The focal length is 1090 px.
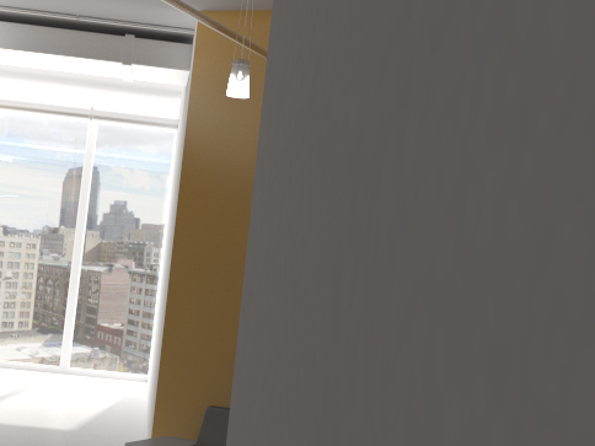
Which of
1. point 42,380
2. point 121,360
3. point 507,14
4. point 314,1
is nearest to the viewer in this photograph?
point 507,14

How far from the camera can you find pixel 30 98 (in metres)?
17.8

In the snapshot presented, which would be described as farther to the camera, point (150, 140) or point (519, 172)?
point (150, 140)

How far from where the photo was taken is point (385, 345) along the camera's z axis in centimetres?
101

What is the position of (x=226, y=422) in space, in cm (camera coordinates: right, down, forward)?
(-63, 177, 972)

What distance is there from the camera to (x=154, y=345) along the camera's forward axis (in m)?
15.2

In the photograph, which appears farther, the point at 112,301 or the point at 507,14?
the point at 112,301

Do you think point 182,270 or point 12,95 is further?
point 12,95

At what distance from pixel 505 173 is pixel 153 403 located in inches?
436

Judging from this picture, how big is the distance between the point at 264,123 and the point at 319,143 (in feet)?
2.86

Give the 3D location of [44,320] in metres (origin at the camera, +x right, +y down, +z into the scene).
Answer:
(-4.26, 1.64, 18.22)

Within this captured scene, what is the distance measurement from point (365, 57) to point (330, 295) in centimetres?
29

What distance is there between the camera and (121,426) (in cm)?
1306

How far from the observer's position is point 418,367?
0.89 m

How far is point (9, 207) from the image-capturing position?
18.2 metres

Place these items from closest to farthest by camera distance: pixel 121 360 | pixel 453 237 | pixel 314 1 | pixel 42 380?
pixel 453 237
pixel 314 1
pixel 42 380
pixel 121 360

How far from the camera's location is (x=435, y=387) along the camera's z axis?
2.73 feet

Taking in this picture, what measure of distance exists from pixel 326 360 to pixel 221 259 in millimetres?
9041

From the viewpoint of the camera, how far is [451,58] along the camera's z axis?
886 mm

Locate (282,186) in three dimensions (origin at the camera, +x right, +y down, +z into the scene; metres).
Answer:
(-0.03, -0.07, 1.97)

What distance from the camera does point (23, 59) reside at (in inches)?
474

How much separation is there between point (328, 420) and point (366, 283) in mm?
211

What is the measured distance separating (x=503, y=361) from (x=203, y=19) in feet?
24.2
